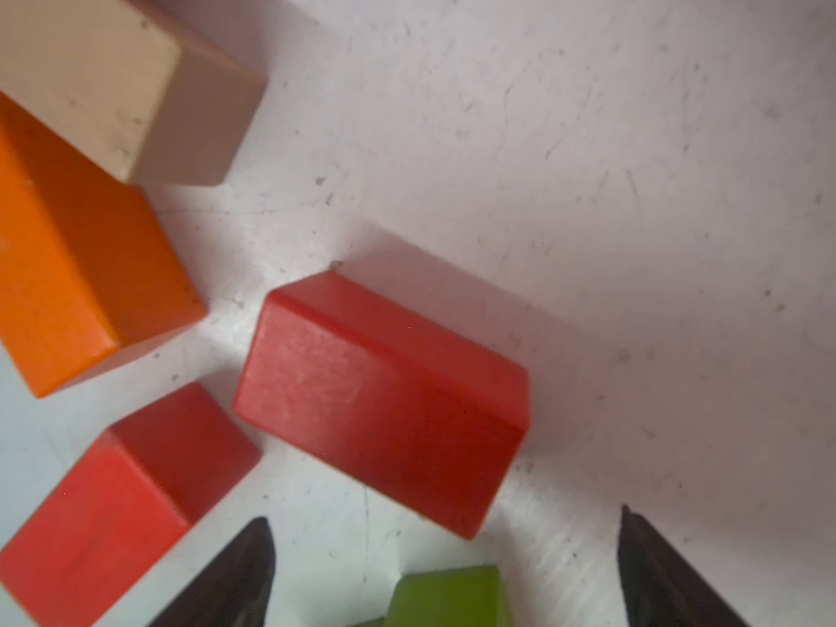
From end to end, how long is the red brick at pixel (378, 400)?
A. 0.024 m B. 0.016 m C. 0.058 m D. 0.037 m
C.
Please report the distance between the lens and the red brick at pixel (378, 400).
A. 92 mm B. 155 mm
A.
